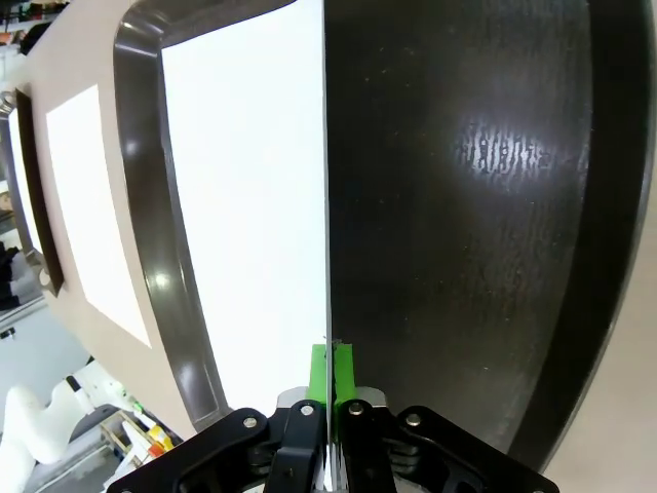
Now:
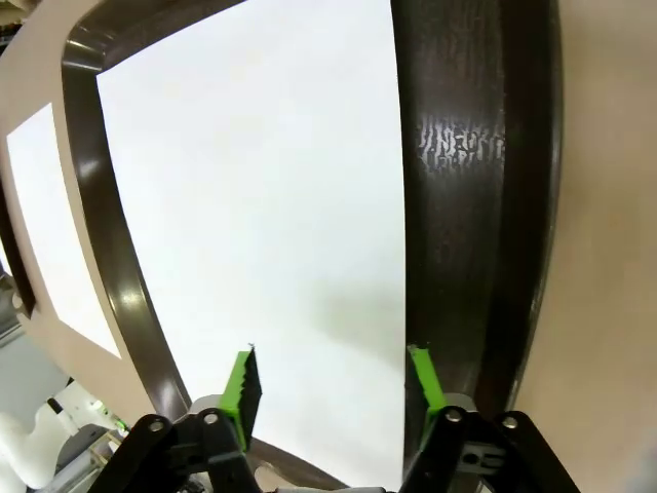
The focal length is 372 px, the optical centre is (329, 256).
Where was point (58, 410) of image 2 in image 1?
[75, 388]
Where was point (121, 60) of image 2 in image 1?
[176, 43]
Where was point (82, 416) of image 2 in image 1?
[100, 396]
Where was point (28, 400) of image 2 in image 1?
[43, 376]
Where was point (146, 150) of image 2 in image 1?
[198, 135]
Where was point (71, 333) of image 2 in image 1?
[98, 312]
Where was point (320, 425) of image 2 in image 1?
hidden
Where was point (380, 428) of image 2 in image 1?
hidden
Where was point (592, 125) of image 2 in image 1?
out of view
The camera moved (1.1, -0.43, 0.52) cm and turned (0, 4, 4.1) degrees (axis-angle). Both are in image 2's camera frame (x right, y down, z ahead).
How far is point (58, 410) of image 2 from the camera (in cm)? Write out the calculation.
Same point in image 1: (75, 388)
Lens distortion: too large to triangulate
Depth by eye ≈ 69.6 cm
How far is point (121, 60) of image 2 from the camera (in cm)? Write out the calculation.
Same point in image 1: (176, 43)
Lens distortion: too large to triangulate
Depth by eye ≈ 18.9 cm
